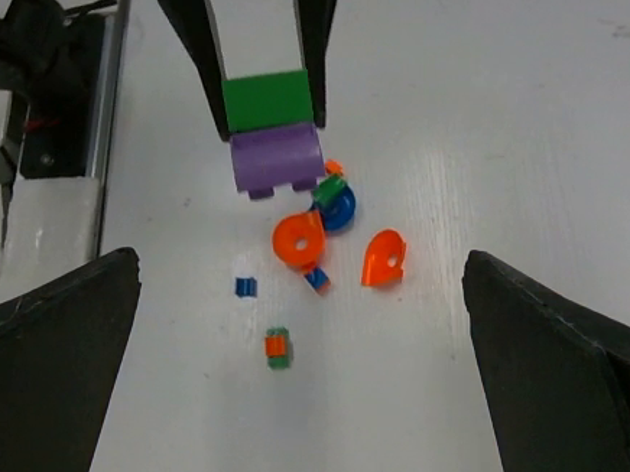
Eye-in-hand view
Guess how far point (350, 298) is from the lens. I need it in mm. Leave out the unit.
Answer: 501
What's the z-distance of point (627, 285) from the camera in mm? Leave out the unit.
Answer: 471
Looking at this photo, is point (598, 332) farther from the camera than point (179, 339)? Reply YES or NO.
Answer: NO
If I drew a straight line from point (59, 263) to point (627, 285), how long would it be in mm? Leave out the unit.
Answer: 511
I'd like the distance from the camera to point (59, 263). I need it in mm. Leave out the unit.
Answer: 547
